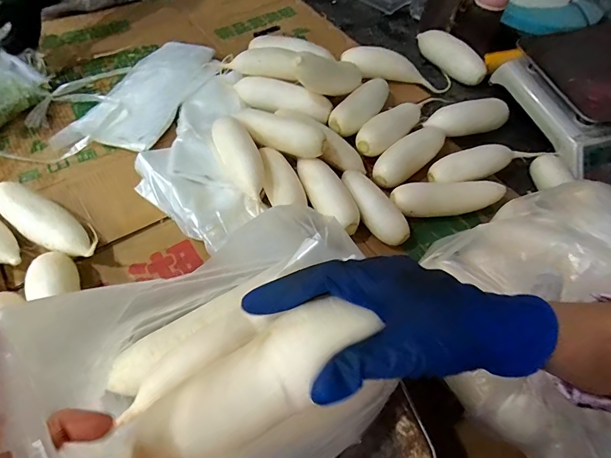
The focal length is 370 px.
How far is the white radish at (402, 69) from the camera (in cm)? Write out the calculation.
Edge pixels: (340, 56), (451, 81)
Physical size ≈ 23.5 cm
Size in pixels = √((451 − 340)² + (81 − 56)²) = 114 px
Distance from the camera = focal length × physical size / size in pixels = 370 × 23.5 / 114 = 76.3 cm
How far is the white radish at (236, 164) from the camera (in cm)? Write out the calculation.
Edge pixels: (221, 117), (259, 203)
Physical size ≈ 14.4 cm
Size in pixels = √((259 − 221)² + (203 − 117)²) = 94 px
Distance from the camera = focal length × physical size / size in pixels = 370 × 14.4 / 94 = 56.7 cm
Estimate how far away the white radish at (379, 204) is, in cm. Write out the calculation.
Edge pixels: (344, 171), (403, 243)
Physical size ≈ 14.2 cm
Size in pixels = √((403 − 344)² + (243 − 171)²) = 93 px
Distance from the camera = focal length × physical size / size in pixels = 370 × 14.2 / 93 = 56.5 cm
